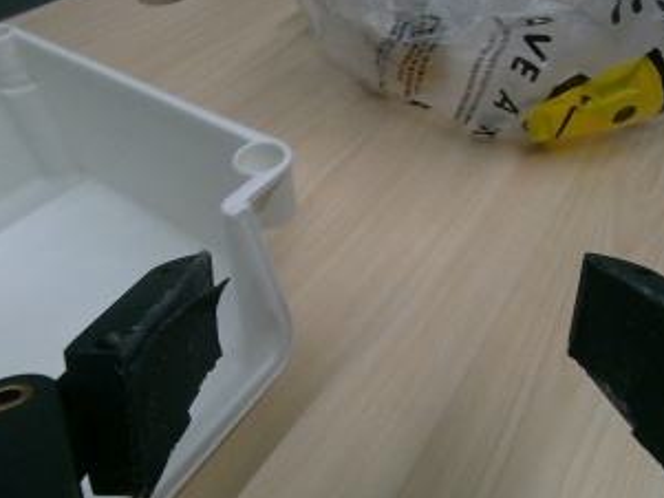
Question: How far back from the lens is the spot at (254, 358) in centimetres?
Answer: 17.1

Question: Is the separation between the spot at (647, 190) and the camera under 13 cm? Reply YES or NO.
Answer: NO

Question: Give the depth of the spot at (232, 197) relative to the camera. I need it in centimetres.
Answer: 14.4

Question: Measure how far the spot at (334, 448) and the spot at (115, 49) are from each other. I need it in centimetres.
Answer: 36.7

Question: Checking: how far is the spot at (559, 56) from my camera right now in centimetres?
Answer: 22.7

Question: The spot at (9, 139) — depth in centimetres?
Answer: 26.0

